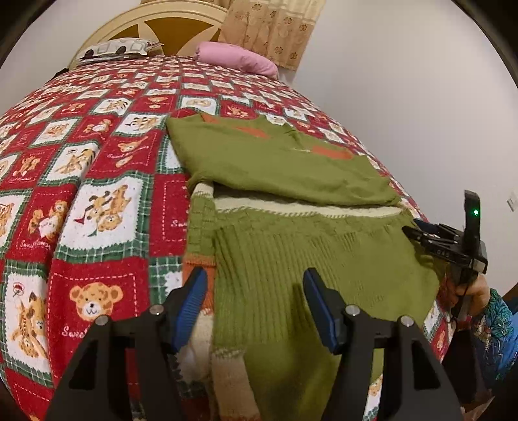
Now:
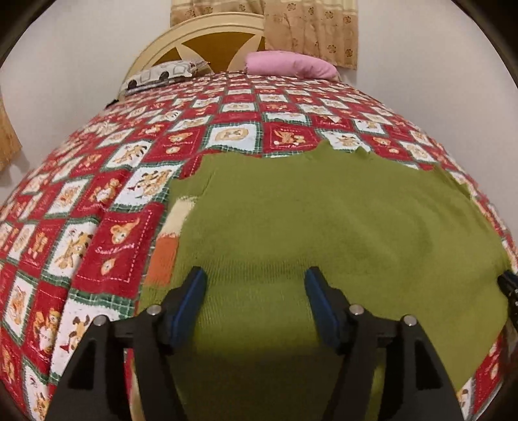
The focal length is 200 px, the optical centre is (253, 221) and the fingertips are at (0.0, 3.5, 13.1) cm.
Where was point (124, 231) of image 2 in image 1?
[131, 145]
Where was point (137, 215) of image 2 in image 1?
[140, 137]
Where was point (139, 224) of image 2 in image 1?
[148, 139]
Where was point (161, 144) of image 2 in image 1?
[143, 102]
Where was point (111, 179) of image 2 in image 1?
[104, 119]
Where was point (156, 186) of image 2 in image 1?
[149, 125]
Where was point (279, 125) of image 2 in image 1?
[230, 103]
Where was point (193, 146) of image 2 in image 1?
[170, 106]
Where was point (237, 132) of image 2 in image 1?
[203, 102]
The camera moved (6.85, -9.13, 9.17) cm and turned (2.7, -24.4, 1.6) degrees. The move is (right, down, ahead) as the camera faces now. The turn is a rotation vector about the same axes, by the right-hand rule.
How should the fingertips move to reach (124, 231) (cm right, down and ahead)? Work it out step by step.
In image 1: (131, 145)
Lens distortion: noticeable, but triangulation still works here
Without the rotation = (131, 145) rotated by (-2.7, 24.4, -1.6) degrees = (228, 167)
Shift in x = 228 − 124 = 104 px
Pixels from centre = 228 − 253 = -25 px
Depth = (focal length × move right − pixels from centre × move ahead) / shift = (200 × 6.85 − (-25) × 9.17) / 104 = (1370 − (-229.25)) / 104 = 1599.25 / 104 = 15.4 cm
Right of the camera ≈ -11.7 cm
Down from the camera ≈ 0.8 cm
From the fingertips = (right, down, depth) − fingertips = (-11.7, 0.8, 15.4) − (0.0, 3.5, 13.1) = (-11.7, -2.7, 2.3) cm
Between the fingers? no
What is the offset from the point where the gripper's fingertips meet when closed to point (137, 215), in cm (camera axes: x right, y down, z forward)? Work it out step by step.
In image 1: (140, 137)
Lens distortion: too large to triangulate
Depth by eye ≈ 17.8 cm
Right of the camera ≈ -11.8 cm
Down from the camera ≈ -0.7 cm
From the fingertips = (right, down, depth) − fingertips = (-11.8, -0.7, 17.8) − (0.0, 3.5, 13.1) = (-11.8, -4.2, 4.7) cm
Between the fingers? no
